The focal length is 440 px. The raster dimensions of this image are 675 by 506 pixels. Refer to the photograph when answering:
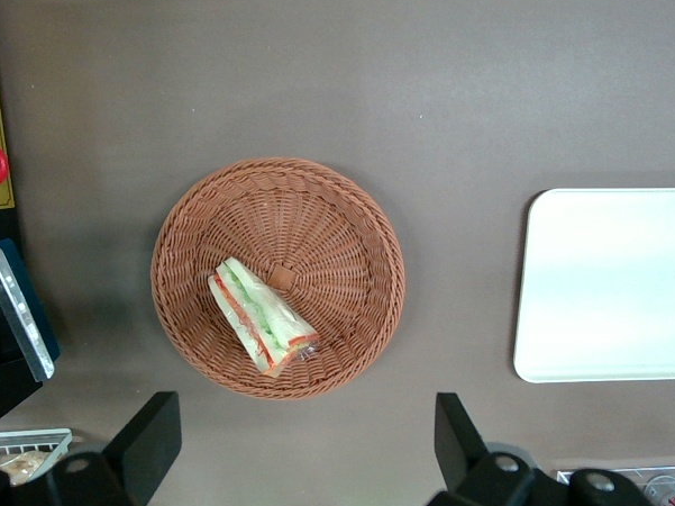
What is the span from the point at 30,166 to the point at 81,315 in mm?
192

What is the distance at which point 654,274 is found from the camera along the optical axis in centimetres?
57.0

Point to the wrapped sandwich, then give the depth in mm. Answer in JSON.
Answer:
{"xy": [262, 317], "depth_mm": 480}

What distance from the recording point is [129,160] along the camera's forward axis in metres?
0.525

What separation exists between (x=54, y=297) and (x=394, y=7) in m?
0.549

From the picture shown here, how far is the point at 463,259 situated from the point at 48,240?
52.3 cm

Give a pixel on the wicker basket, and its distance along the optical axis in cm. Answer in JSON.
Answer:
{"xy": [352, 225], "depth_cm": 53.6}

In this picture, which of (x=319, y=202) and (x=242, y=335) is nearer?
(x=242, y=335)

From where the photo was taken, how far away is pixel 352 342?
0.554 metres

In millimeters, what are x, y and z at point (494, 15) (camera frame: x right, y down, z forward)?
(181, -273, 499)

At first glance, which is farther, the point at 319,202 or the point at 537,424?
the point at 537,424

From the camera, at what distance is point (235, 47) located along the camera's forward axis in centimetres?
50.0

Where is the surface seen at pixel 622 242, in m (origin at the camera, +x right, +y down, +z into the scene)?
(0.372, -0.014, 0.559)

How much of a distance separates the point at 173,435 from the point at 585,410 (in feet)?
2.124

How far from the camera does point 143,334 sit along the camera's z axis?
57.5cm

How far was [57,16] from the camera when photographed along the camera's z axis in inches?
19.29

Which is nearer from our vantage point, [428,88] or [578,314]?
[428,88]

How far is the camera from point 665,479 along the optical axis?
0.639m

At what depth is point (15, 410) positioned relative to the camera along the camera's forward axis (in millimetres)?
595
